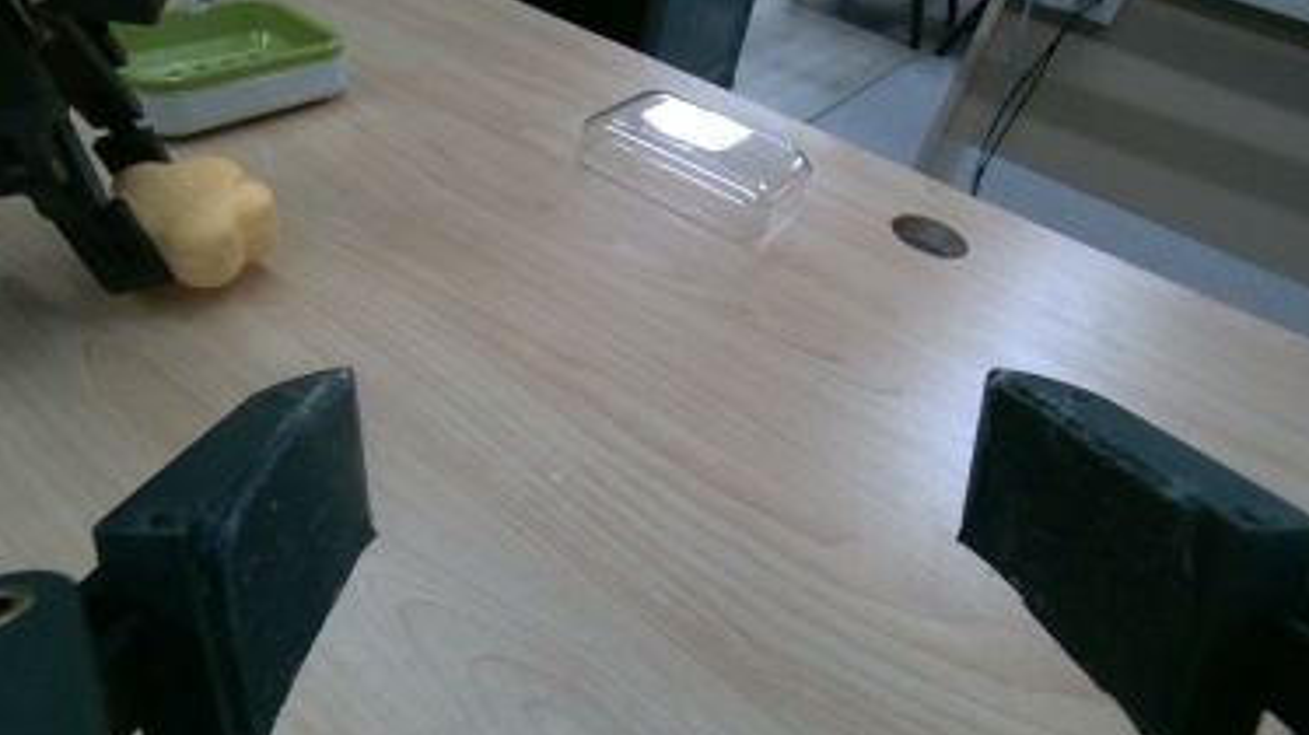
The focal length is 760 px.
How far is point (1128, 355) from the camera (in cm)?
41.0
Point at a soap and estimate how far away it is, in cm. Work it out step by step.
Position in the image: (201, 208)
Edge pixels: (171, 165), (244, 263)
Size in the image = sqrt((244 - 171)^2 + (263 - 165)^2) = 122 px
Real size: about 4.9 cm
Distance from the camera = focal length * real size / size in the image = 760 * 4.9 / 122 = 30.5 cm
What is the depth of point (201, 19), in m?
0.461
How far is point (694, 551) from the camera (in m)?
0.269
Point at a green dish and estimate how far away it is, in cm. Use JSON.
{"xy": [225, 43], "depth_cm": 47.5}
